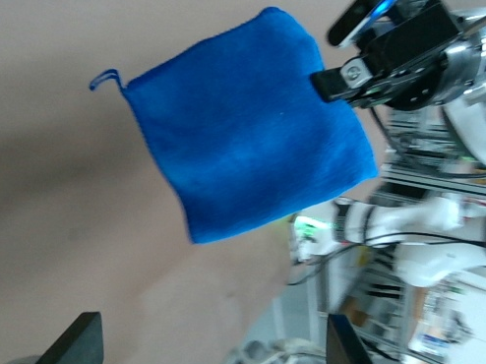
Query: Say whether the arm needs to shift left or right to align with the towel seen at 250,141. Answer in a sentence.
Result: The towel seen at 250,141 lies to the gripper's right.
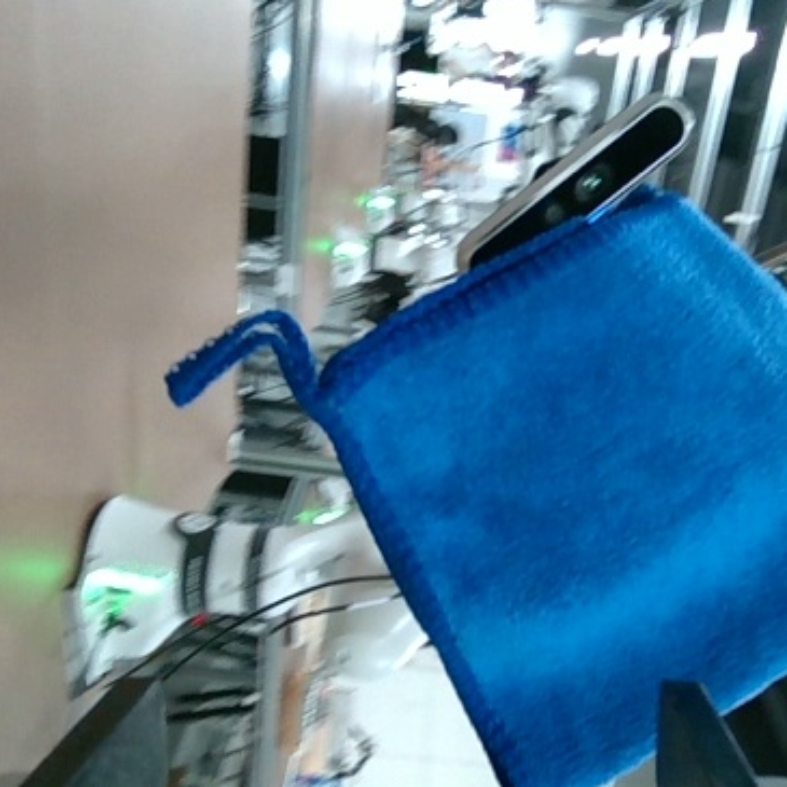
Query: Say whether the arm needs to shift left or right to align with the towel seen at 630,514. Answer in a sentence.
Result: The towel seen at 630,514 lies to the gripper's right.
